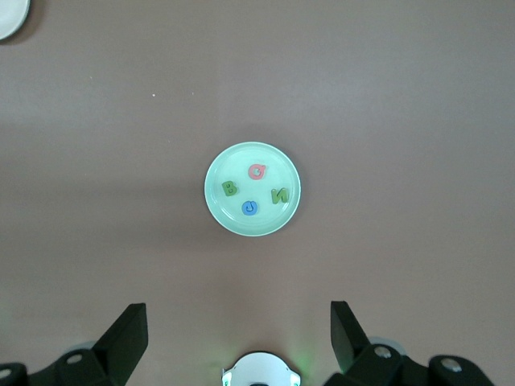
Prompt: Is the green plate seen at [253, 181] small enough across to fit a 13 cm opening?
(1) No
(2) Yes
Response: 1

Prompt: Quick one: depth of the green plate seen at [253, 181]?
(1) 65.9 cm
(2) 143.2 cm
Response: 1

